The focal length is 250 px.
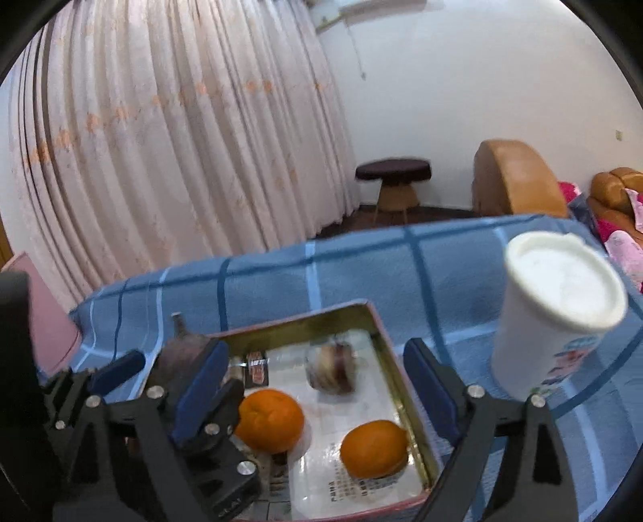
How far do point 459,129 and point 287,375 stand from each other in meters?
2.339

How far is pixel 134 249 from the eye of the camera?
0.883 meters

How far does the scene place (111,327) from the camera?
29.3cm

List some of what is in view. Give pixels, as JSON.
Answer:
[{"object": "tin tray", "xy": [383, 416]}]

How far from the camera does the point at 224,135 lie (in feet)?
3.770

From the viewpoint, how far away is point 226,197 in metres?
1.262

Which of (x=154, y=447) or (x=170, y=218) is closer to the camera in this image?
(x=154, y=447)

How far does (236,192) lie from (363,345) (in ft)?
4.132

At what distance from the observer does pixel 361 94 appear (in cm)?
183.4

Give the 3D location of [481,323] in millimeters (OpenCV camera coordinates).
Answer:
(153, 44, 184)

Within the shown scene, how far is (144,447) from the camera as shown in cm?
4.2

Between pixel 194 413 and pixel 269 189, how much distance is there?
155.7 cm

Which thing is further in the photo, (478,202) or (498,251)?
(478,202)

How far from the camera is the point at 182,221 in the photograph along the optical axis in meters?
1.097

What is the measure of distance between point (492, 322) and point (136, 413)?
0.255 m

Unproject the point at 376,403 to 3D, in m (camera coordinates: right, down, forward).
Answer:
(0.046, 0.095, 0.160)

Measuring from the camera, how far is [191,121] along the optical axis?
0.998 metres

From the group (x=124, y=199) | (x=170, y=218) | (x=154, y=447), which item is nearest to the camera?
(x=154, y=447)
